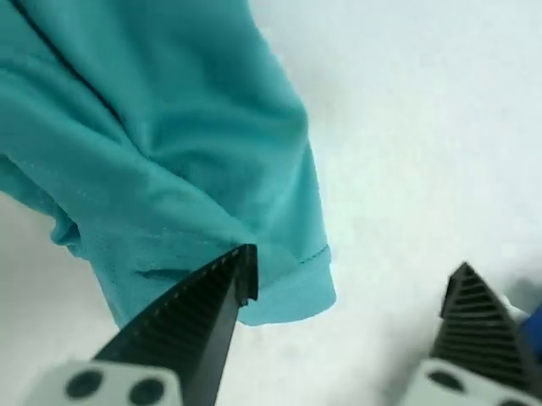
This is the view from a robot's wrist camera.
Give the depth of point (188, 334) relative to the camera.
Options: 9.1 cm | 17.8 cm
9.1 cm
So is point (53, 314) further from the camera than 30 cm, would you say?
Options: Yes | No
No
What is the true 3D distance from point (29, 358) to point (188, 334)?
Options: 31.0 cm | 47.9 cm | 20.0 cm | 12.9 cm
12.9 cm
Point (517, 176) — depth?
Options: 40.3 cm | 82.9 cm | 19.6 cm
19.6 cm
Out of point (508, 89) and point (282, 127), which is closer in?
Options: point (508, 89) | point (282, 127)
point (282, 127)
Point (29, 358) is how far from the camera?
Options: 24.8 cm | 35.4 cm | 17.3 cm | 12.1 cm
17.3 cm
